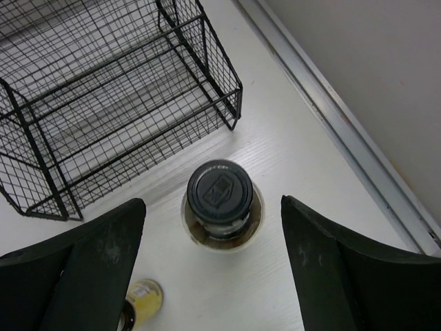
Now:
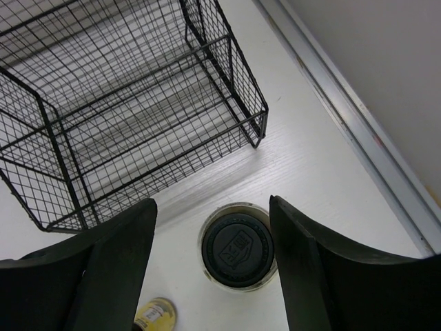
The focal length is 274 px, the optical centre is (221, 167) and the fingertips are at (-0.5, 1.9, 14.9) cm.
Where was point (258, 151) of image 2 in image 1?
[234, 133]
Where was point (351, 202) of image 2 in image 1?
[324, 177]
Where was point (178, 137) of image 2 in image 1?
[156, 121]
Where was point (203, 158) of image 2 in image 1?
[182, 139]
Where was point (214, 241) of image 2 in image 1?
[197, 186]
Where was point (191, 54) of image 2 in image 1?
[163, 36]
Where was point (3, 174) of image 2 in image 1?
out of view
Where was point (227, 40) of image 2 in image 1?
[199, 21]
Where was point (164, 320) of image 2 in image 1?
[151, 297]
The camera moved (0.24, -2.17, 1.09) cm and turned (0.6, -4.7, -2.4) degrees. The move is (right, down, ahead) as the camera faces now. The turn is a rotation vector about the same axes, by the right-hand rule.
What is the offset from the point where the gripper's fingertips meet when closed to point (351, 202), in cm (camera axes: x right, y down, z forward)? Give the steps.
Match in image 1: (324, 177)
Lens distortion: small
Corrected for the turn = (324, 177) rotated by (-0.6, 4.7, 2.4) degrees = (350, 185)
Disparity in y = 185 - 202 = -17 px
Pixels from centre = 185 - 167 = 18 px
Depth = (focal length * move down - pixels from centre * move ahead) / disparity = (274 * (-2.17) - 18 * 1.09) / (-17) = (-594.58 - 19.62) / (-17) = -614.2 / (-17) = 36.1 cm
Right of the camera = (x - centre x) * depth / focal length = (351 - 221) * 36.1 / 274 = 17.1 cm
Down from the camera = (y - centre y) * depth / focal length = (202 - 167) * 36.1 / 274 = 4.6 cm
From the fingertips = (right, down, depth) - fingertips = (17.1, 4.6, 36.1) - (-0.5, 1.9, 14.9) = (17.6, 2.7, 21.2) cm
Between the fingers? no
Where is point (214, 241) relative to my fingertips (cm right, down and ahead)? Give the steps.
Match in image 1: (197, 186)
Lens distortion: small
Corrected for the turn = (197, 186) rotated by (-0.6, 4.7, 2.4) degrees = (219, 188)
Disparity in y = 188 - 241 = -53 px
Pixels from centre = 188 - 167 = 21 px
Depth = (focal length * move down - pixels from centre * move ahead) / disparity = (274 * (-2.17) - 21 * 1.09) / (-53) = (-594.58 - 22.89) / (-53) = -617.47 / (-53) = 11.7 cm
Right of the camera = (x - centre x) * depth / focal length = (214 - 221) * 11.7 / 274 = -0.3 cm
Down from the camera = (y - centre y) * depth / focal length = (241 - 167) * 11.7 / 274 = 3.2 cm
From the fingertips = (right, down, depth) - fingertips = (-0.3, 3.2, 11.7) - (-0.5, 1.9, 14.9) = (0.2, 1.3, -3.2) cm
Between the fingers? maybe
